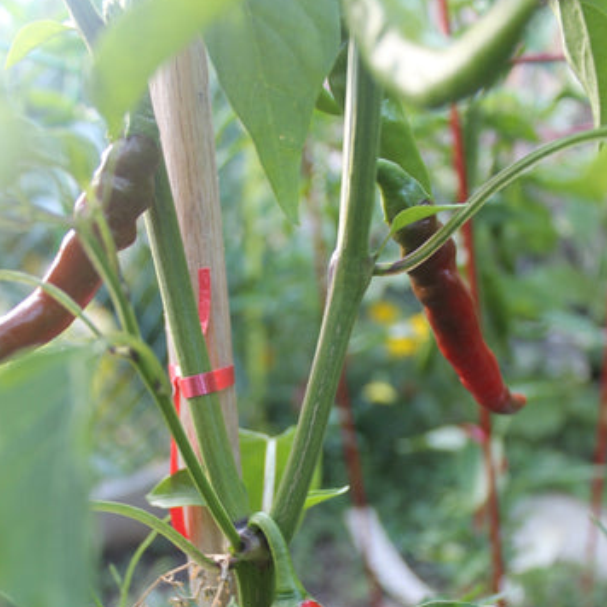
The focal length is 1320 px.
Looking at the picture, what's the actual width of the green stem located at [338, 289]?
0.011 m.
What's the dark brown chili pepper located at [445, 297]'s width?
0.018 m.
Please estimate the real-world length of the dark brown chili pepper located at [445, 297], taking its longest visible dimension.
0.109 m.
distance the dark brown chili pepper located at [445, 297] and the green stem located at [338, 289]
0.076 m.
